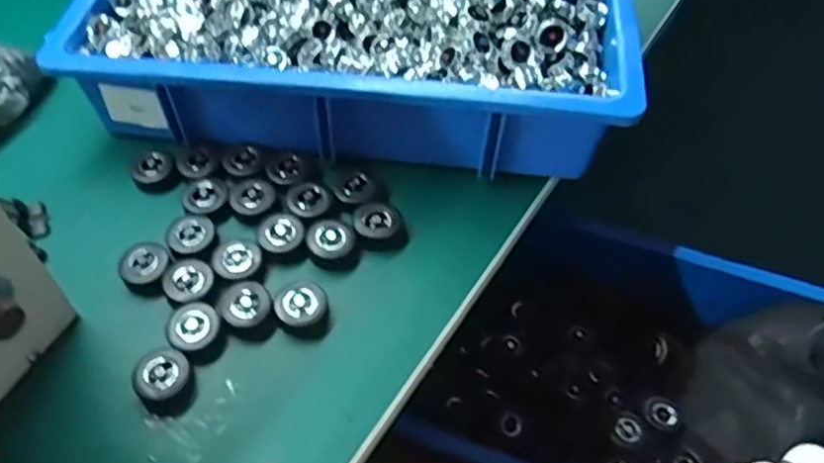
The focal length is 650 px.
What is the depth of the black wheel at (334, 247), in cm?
49.7
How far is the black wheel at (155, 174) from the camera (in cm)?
54.6
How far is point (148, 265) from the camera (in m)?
0.477
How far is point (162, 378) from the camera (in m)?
0.428
